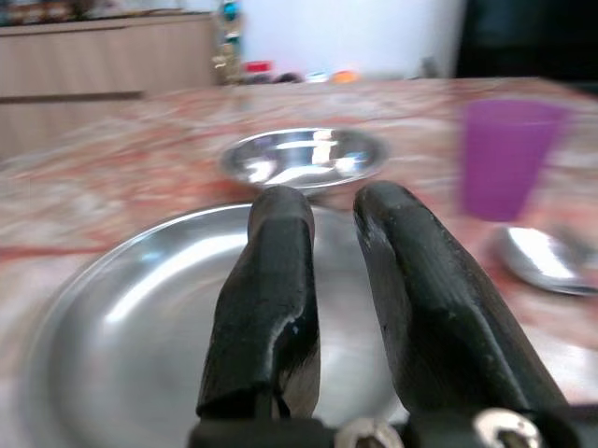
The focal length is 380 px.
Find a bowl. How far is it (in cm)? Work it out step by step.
Location: (308, 159)
Edge pixels: (221, 161), (385, 161)
Apparent size = 385 - 221 = 164 px
Physical size ≈ 14.2 cm
Distance = focal length × physical size / apparent size = 380 × 14.2 / 164 = 32.9 cm
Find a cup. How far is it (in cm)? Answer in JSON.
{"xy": [492, 184], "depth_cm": 27.1}
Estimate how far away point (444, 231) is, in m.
0.071
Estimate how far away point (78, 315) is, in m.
0.206
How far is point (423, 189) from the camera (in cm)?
35.7
